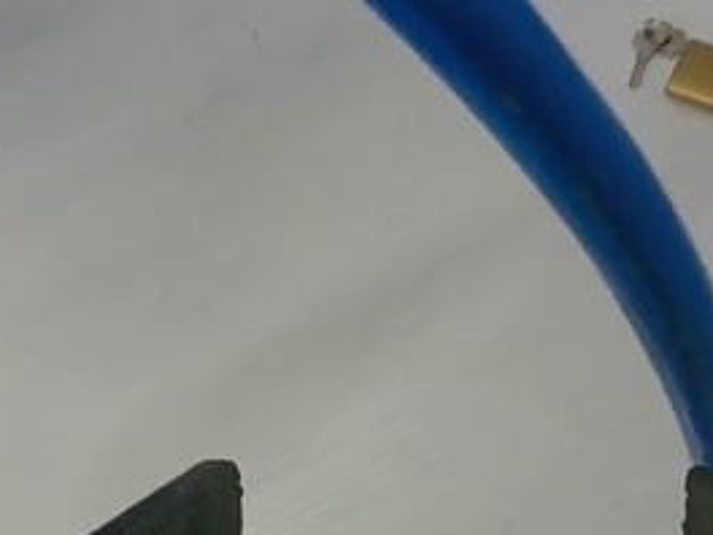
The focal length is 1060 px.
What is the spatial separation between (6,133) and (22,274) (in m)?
0.090

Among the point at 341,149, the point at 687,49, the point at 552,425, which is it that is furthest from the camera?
the point at 341,149

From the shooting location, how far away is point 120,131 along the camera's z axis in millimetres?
568

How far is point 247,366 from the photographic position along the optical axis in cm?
48.3

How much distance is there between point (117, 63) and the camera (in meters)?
0.590

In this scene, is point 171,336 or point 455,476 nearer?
point 455,476

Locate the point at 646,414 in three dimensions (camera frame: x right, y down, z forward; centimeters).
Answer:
(11.8, 6.0, 41.8)

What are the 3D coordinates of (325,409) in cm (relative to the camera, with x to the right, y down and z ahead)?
(-1.3, 6.2, 46.2)

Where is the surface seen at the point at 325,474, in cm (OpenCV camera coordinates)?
(-1.3, 8.8, 44.9)

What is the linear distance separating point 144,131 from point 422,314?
19.0 centimetres

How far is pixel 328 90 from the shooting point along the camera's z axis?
1.772 ft

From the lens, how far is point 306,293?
491 millimetres

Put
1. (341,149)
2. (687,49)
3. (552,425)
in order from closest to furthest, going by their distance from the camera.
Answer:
(552,425) < (687,49) < (341,149)

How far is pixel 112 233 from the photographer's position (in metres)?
0.540

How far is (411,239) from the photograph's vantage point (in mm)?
488

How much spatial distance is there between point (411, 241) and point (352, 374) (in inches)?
2.67

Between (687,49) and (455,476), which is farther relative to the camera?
(687,49)

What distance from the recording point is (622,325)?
1.439 ft

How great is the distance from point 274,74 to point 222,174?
60 mm

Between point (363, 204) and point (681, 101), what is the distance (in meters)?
0.154

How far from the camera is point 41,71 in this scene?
604 mm

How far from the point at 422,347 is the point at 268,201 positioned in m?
0.113
